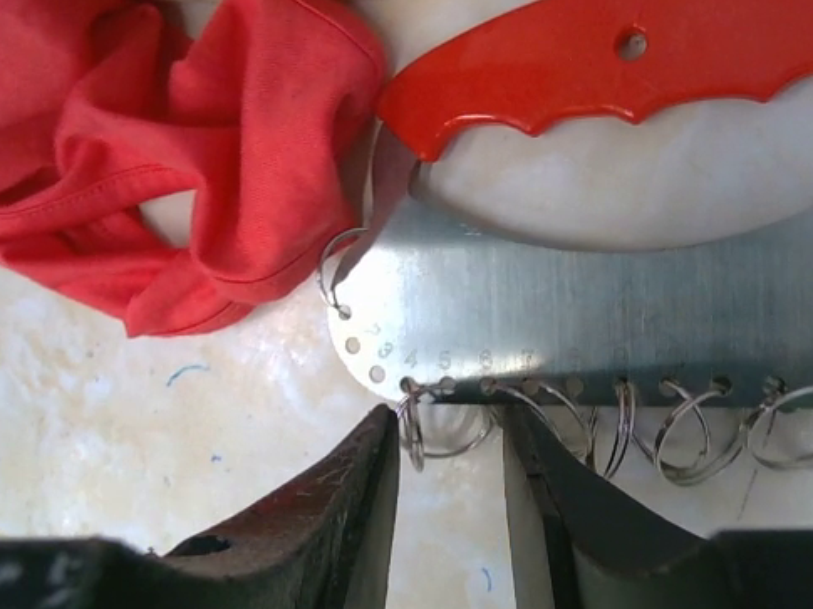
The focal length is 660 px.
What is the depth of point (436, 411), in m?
0.17
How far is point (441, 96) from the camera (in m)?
0.15
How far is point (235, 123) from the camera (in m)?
0.15
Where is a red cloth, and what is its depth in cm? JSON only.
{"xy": [81, 111], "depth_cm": 14.9}
